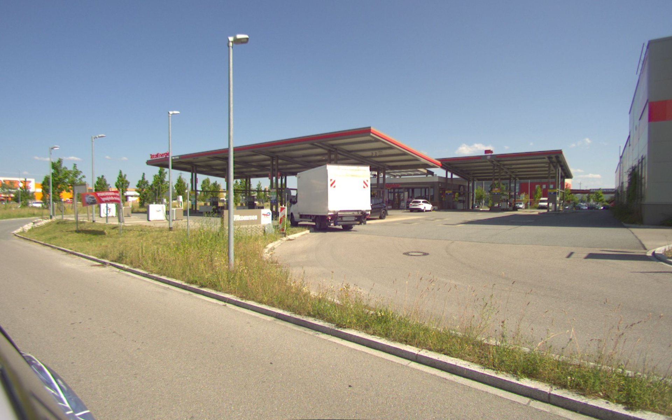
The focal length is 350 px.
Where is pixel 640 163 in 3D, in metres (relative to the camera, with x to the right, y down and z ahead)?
(18.82, -2.69, 21.22)

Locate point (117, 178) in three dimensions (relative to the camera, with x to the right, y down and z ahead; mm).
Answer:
(-30198, -4204, 49523)

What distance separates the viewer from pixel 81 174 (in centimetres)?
4703

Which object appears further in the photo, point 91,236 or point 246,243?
point 91,236

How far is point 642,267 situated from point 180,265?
10649mm

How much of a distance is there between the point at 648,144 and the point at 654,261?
14061 mm

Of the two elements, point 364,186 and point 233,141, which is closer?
point 233,141

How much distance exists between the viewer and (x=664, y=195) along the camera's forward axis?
17403 mm

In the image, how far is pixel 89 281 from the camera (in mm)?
7861

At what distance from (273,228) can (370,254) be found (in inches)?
159

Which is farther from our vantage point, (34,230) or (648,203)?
(34,230)

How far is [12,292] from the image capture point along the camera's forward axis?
6854mm

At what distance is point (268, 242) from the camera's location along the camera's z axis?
12692 millimetres

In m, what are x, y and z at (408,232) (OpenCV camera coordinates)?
(3.90, 1.17, 17.49)

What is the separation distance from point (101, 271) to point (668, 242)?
17.5 meters

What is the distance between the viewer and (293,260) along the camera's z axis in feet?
33.8

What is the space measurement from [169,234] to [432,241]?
420 inches

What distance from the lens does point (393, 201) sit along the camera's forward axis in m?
50.3

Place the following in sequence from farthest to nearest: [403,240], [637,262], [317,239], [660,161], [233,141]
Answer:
[660,161] > [317,239] > [403,240] > [637,262] > [233,141]

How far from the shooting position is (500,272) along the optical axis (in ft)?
25.6

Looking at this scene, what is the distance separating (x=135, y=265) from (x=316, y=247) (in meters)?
5.78

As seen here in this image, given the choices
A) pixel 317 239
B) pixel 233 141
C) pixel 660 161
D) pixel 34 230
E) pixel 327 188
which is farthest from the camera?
pixel 34 230

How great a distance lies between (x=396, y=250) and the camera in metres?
11.6
